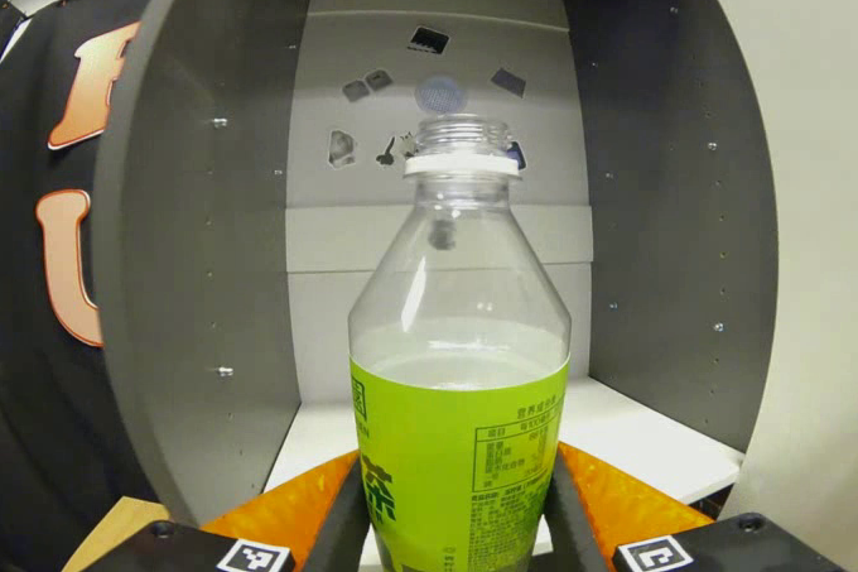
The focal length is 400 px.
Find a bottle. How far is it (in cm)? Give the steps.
Pixel: (459, 316)
Endpoints: (351, 368), (567, 368)
Size in pixels = 567 - 351 = 216 px
Physical size: about 5.6 cm
Distance = focal length * physical size / size in pixels = 400 * 5.6 / 216 = 10.4 cm
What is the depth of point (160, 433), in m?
0.124
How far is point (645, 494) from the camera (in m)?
0.091
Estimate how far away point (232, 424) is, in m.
0.206
